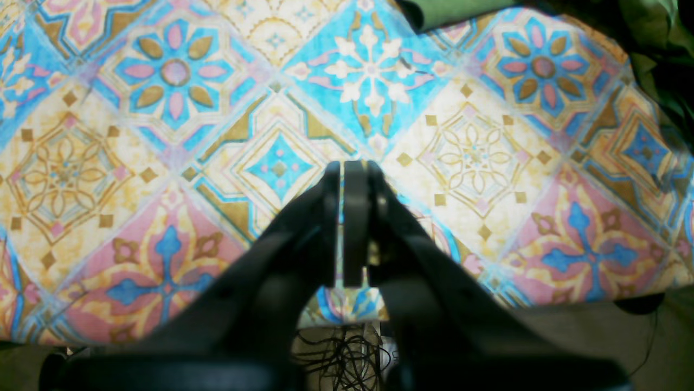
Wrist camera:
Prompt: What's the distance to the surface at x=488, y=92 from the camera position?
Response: 20.2 cm

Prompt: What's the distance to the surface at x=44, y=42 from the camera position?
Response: 18.6 cm

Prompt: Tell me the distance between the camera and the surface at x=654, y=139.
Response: 20.3 cm

